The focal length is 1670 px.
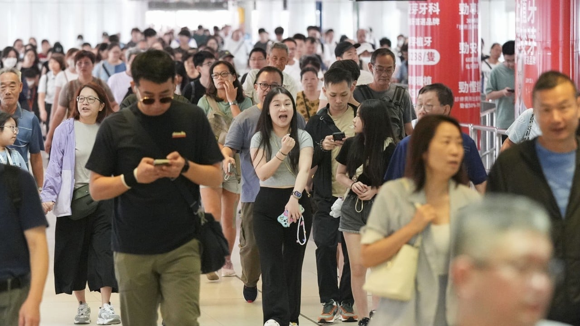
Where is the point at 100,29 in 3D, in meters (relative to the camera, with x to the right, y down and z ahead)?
(-8.55, -6.01, 75.10)

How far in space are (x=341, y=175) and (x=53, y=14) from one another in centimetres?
6160

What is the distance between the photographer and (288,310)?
11368mm

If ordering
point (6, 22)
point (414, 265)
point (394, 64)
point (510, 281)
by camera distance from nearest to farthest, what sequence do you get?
point (510, 281) < point (414, 265) < point (394, 64) < point (6, 22)

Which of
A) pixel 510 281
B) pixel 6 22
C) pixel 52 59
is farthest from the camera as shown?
pixel 6 22

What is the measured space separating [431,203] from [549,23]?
34.0 feet

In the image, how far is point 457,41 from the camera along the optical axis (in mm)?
19843

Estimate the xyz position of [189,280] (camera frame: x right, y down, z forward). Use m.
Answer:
(-0.48, 0.56, 7.92)

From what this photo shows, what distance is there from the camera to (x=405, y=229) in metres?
6.71

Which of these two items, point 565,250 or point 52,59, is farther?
point 52,59

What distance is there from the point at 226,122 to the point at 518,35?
4.42 meters

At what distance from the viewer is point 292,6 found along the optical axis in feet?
236

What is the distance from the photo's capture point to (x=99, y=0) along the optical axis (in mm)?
74542

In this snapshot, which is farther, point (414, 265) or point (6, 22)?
point (6, 22)

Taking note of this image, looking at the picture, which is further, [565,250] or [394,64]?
[394,64]

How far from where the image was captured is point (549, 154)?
701cm

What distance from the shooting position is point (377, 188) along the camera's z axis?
36.8 feet

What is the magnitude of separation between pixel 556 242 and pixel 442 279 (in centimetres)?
49

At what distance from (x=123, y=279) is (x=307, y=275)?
7.74 meters

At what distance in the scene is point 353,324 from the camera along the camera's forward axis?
1240 centimetres

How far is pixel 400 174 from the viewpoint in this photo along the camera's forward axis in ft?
27.6

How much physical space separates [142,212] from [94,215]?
181 inches

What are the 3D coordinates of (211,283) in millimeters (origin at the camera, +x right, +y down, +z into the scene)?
(-704, 1081, 14914)
